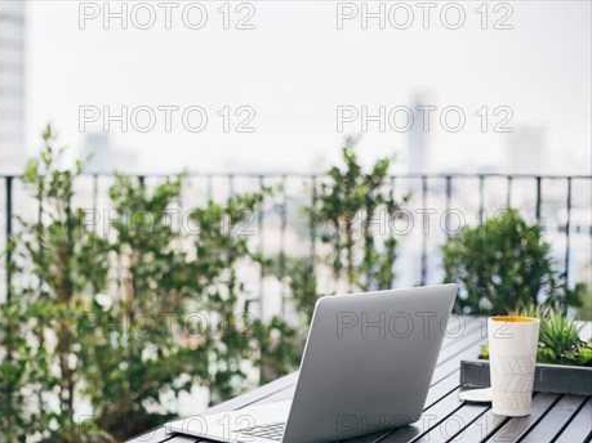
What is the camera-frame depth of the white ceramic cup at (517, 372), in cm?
179.9
